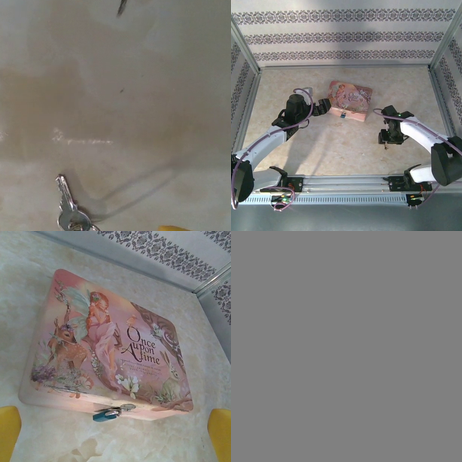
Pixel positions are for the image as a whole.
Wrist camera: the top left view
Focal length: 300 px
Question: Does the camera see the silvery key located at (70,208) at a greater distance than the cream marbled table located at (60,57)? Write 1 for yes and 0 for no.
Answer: 1

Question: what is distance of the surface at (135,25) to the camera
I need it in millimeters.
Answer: 96 mm

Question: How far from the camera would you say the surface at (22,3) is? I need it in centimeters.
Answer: 9.0 cm

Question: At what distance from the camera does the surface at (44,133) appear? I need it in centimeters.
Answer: 10.8 cm

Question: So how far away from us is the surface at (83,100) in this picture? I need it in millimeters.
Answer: 104 mm

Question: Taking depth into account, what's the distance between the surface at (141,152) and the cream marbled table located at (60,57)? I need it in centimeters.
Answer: 4.6 cm

